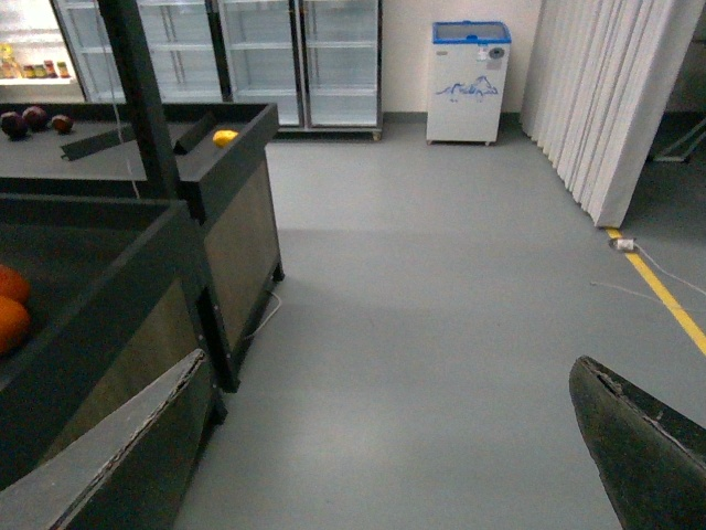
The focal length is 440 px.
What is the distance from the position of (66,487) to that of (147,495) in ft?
0.056

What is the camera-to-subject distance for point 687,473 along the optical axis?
69 millimetres

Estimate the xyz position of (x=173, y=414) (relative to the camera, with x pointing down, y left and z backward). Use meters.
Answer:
(0.027, 0.034, -0.082)

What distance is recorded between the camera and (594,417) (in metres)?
0.090

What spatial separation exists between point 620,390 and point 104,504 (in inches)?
3.59

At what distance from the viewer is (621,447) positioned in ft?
0.271

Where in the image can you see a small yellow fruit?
(224, 139)

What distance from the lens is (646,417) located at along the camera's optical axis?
7.7 cm

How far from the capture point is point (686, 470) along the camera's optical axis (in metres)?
0.069

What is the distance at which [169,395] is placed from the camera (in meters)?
0.081

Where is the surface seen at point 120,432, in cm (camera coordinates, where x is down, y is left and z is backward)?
(2.7, 3.8, -7.2)

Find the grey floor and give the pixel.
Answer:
(441, 331)

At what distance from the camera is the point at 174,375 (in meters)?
0.087

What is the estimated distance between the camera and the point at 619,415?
83 mm

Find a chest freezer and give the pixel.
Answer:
(469, 83)
